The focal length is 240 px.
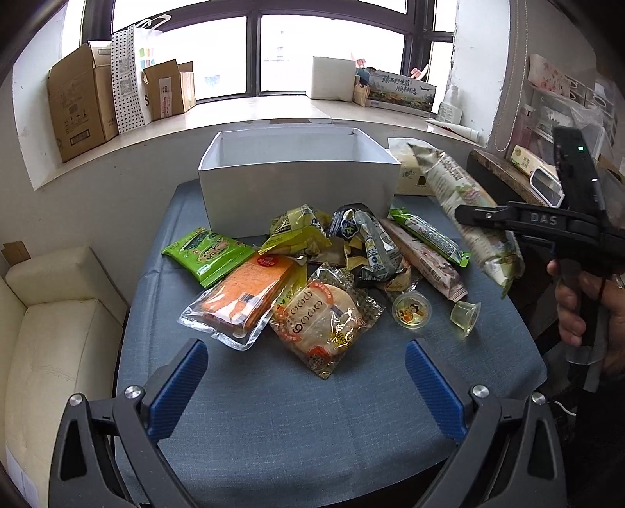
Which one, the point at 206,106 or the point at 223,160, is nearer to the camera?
the point at 223,160

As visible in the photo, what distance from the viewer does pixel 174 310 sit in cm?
26.3

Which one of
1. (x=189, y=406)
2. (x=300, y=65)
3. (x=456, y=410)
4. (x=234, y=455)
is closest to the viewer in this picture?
(x=456, y=410)

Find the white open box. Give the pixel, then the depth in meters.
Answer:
(297, 188), 0.312 meters

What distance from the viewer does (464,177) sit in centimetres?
19.0

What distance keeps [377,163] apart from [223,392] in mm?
339

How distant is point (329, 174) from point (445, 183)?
15.4cm

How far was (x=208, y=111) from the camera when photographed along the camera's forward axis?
1.874ft

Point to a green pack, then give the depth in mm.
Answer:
(207, 250), 299 mm

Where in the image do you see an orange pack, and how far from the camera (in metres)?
(246, 293), 0.239 metres

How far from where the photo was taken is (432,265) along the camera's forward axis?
298 mm

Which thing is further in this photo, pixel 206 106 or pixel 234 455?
pixel 206 106

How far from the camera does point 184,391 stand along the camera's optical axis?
0.274 ft

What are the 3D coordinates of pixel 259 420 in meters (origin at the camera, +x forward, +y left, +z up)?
(0.189, 0.046, -0.139)

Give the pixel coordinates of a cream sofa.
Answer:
(51,321)

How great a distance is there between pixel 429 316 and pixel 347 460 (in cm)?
17.6

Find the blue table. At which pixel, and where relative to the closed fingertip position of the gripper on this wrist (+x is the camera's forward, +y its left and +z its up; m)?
(274, 399), offset (0.074, 0.033, -0.088)

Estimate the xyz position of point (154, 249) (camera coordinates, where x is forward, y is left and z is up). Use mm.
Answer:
(336, 254, 35)

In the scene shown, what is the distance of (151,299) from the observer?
27.1 centimetres

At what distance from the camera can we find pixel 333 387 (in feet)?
0.707

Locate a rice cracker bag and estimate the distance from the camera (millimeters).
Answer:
[324,317], 231 millimeters

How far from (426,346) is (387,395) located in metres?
0.146

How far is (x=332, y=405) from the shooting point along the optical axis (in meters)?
0.204
